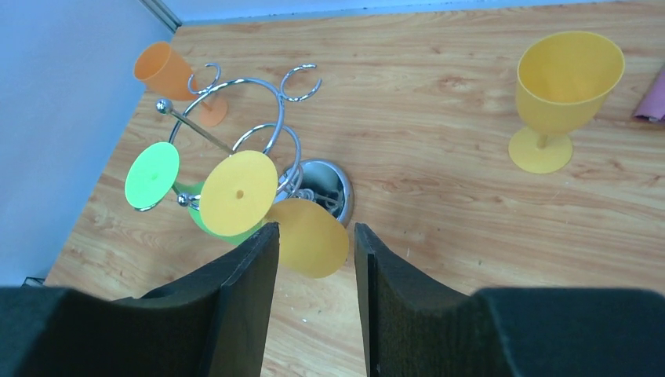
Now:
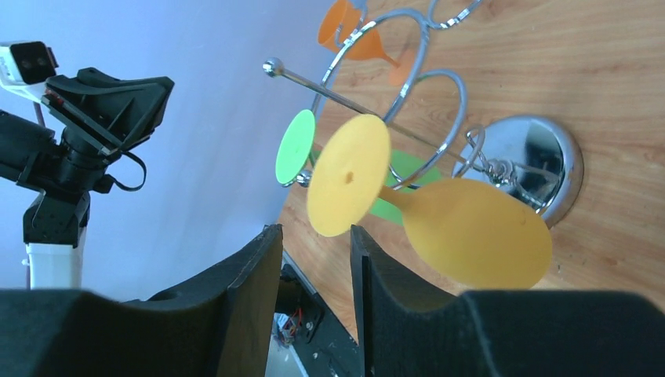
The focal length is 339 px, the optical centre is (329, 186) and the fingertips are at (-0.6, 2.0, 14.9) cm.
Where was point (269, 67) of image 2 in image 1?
[161, 105]
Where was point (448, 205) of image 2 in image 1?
[296, 215]
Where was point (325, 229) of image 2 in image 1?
[224, 233]
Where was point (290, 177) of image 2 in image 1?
[151, 201]
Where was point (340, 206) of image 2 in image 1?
[235, 215]
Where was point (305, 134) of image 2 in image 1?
[167, 163]
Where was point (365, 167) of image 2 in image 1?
[254, 187]
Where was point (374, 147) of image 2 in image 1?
[262, 172]
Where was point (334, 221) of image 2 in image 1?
[232, 225]
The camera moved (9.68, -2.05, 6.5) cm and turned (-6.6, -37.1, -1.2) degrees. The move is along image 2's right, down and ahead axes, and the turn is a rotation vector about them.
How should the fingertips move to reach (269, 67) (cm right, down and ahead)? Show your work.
Match in image 1: (161, 105)
Lens distortion: small
With the camera's turn undone = (161, 105) rotated by (6.6, 37.1, 1.2) degrees = (394, 69)
Parallax in x = 394 - 269 = 125 px
Pixels from centre = 394 - 329 = 65 px
Depth = (focal length · move right - pixels from centre · move ahead) / parallax = (339 · 9.68 - 65 · 6.5) / 125 = (3281.52 - 422.5) / 125 = 2859.02 / 125 = 22.9 cm
Right of the camera = (x - centre x) · depth / focal length = (269 - 329) · 22.9 / 339 = -4.1 cm
Down from the camera = (y - centre y) · depth / focal length = (67 - 186) · 22.9 / 339 = -8.0 cm
Offset = (right, down, depth) - fingertips = (-4.1, -8.0, 22.9) - (-0.6, 2.0, 14.9) = (-3.5, -10.0, 8.0) cm
Would the fingertips close on that exact spot? no
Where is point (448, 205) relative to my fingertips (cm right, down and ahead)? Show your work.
Match in image 1: (296, 215)
Lens distortion: small
With the camera's turn undone = (296, 215) rotated by (6.6, 37.1, 1.2) degrees = (537, 178)
Parallax in x = 537 - 448 = 89 px
Pixels from centre = 537 - 329 = 208 px
Depth = (focal length · move right - pixels from centre · move ahead) / parallax = (339 · 9.68 - 208 · 6.5) / 89 = (3281.52 - 1352) / 89 = 1929.52 / 89 = 21.7 cm
Right of the camera = (x - centre x) · depth / focal length = (448 - 329) · 21.7 / 339 = 7.6 cm
Down from the camera = (y - centre y) · depth / focal length = (205 - 186) · 21.7 / 339 = 1.2 cm
Offset = (right, down, depth) - fingertips = (7.6, 1.2, 21.7) - (-0.6, 2.0, 14.9) = (8.2, -0.8, 6.8) cm
Would the fingertips close on that exact spot? no
